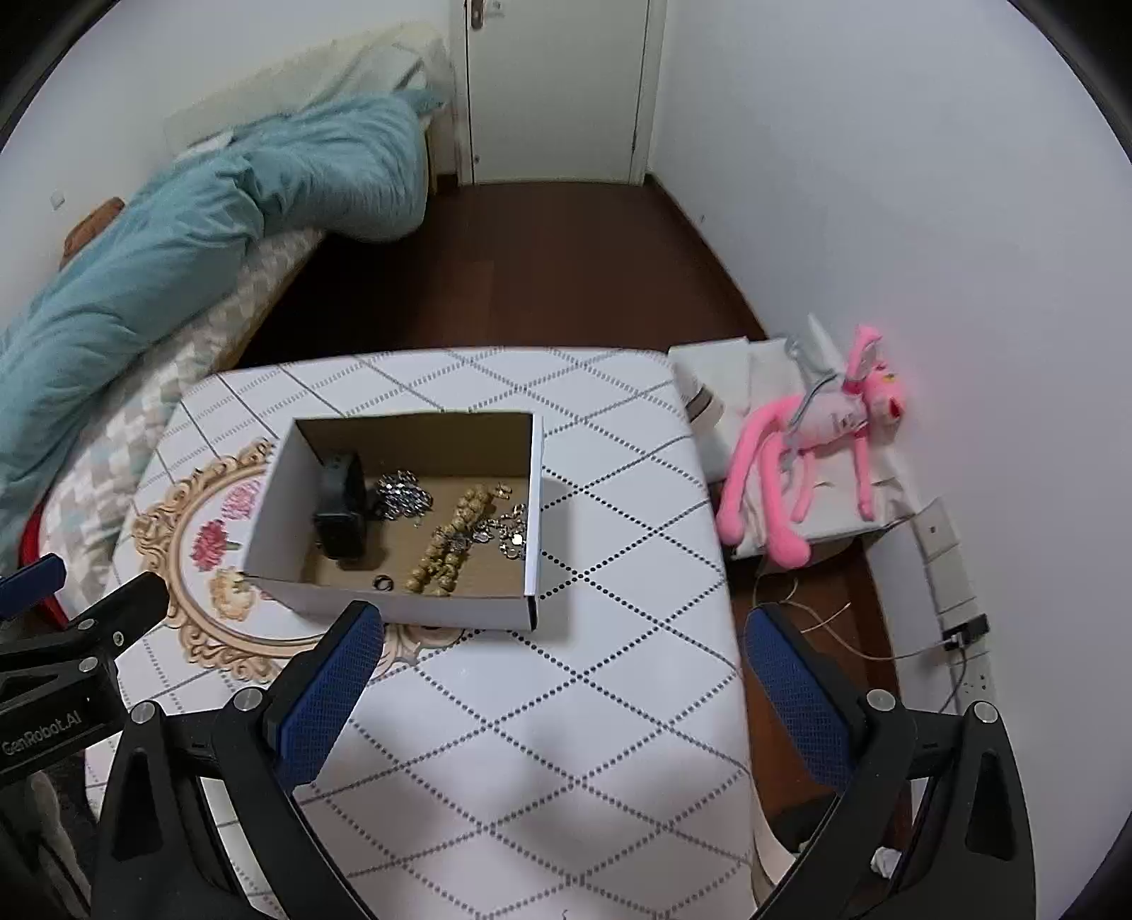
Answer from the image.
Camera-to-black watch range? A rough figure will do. 250 millimetres.
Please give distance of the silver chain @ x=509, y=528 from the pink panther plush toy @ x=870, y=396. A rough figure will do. ~619 millimetres
